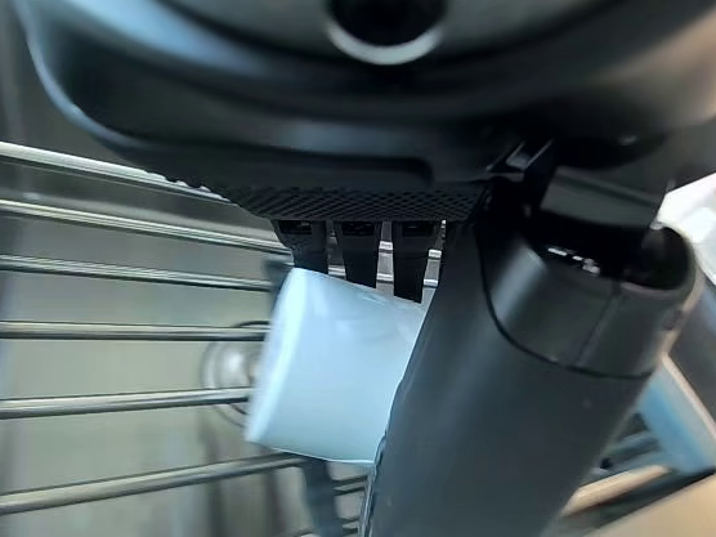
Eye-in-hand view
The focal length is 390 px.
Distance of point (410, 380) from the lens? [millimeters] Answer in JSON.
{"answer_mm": 76}
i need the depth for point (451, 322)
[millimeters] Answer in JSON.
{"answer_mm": 65}
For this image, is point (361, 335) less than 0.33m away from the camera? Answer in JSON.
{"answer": true}
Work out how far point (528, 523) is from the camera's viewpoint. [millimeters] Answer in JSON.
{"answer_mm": 69}
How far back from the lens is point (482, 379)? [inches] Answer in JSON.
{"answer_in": 2.3}
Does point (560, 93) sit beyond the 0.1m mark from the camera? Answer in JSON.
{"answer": false}
